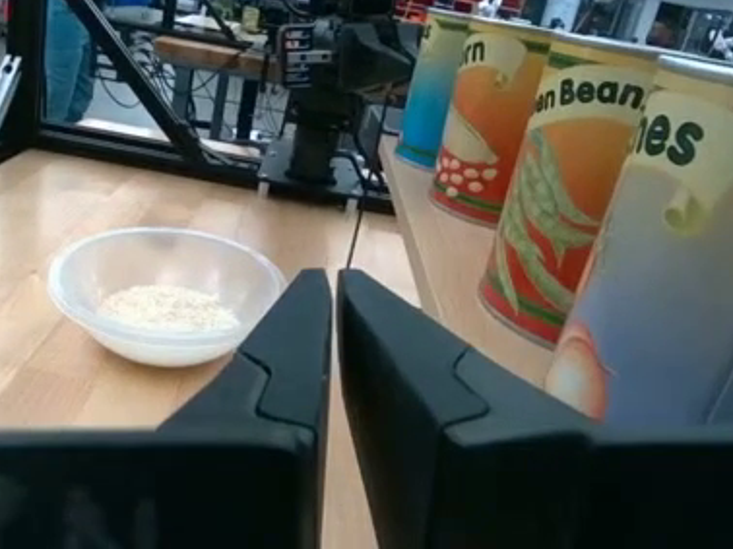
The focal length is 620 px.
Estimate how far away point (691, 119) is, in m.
0.124
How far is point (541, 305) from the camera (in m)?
0.209
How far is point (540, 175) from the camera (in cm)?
21.0
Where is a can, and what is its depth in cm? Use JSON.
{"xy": [596, 86], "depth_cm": 19.1}
